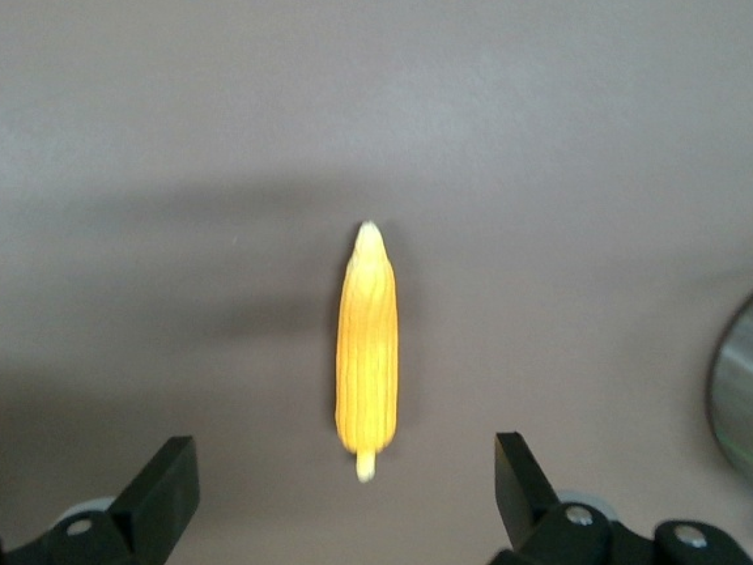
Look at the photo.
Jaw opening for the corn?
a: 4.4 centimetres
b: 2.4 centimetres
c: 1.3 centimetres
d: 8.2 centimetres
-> a
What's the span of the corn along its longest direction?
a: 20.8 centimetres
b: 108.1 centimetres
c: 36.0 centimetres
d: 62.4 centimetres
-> a
